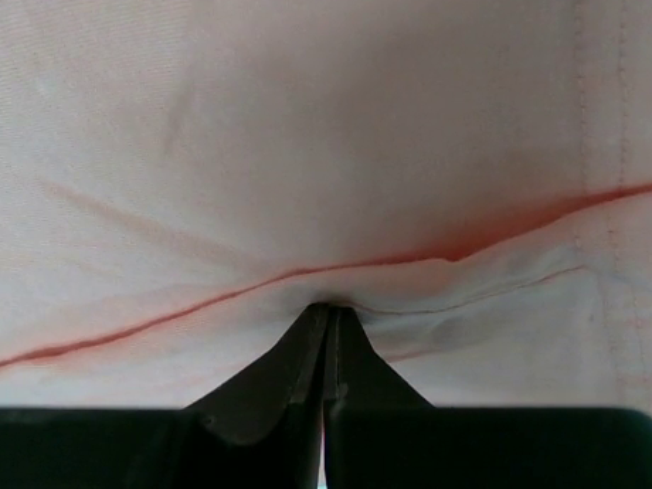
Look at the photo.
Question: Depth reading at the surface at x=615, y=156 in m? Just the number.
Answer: 0.105

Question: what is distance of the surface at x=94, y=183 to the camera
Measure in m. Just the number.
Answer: 0.120

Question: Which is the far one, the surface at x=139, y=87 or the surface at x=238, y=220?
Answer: surface at x=238, y=220

